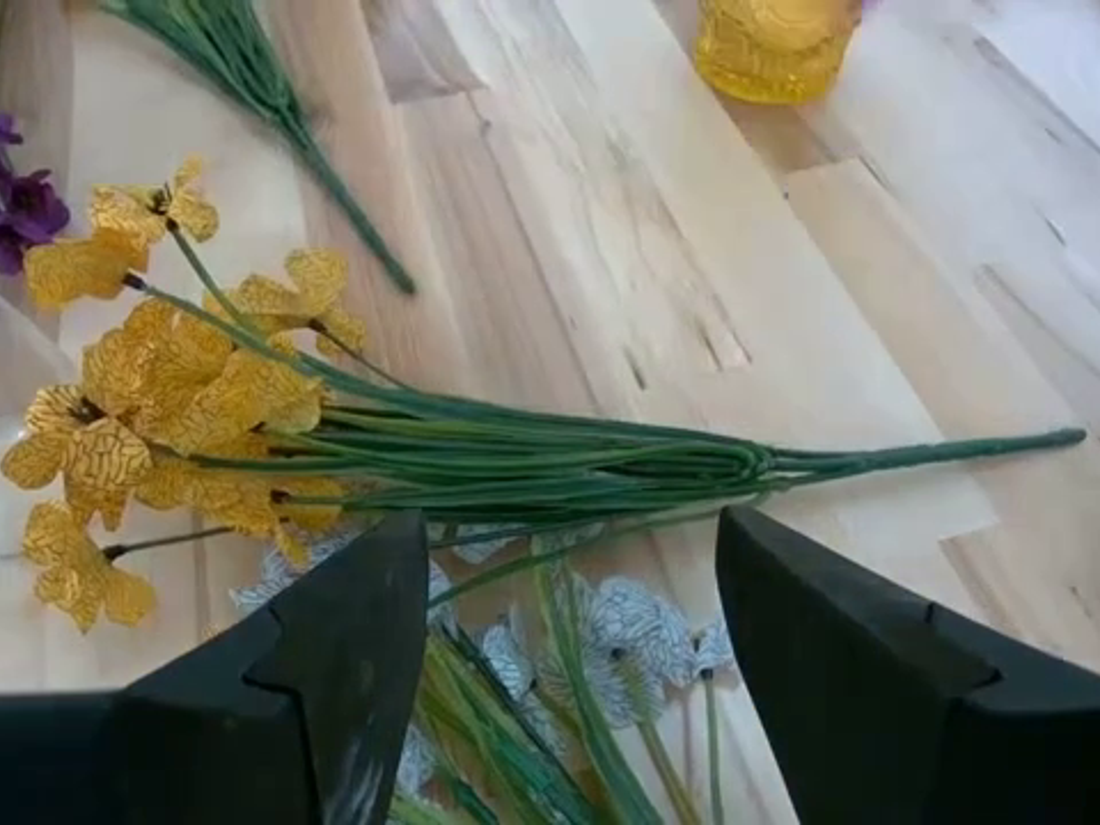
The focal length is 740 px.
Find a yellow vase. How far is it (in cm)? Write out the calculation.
Pixel: (773, 42)
Edges: (697, 51), (844, 51)
Size in the image = 844 - 697 = 147 px
Physical size ≈ 5.9 cm
Depth = focal length * physical size / size in the image = 740 * 5.9 / 147 = 29.7 cm
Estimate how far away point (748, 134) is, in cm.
30.7
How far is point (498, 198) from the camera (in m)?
0.289
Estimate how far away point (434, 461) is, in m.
0.186
